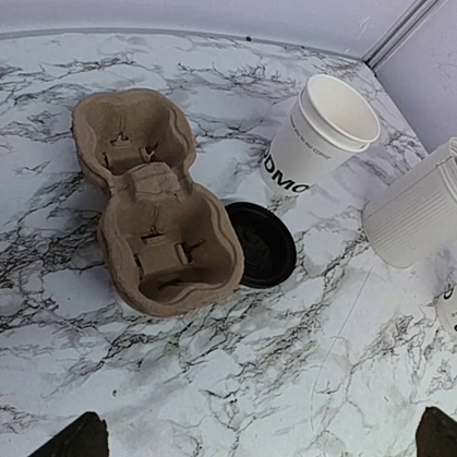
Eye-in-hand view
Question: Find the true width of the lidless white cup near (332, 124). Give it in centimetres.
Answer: 7.2 centimeters.

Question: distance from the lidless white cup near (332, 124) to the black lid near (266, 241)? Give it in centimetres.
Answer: 13.5 centimeters.

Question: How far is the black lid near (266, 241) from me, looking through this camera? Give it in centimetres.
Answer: 37.8 centimeters.

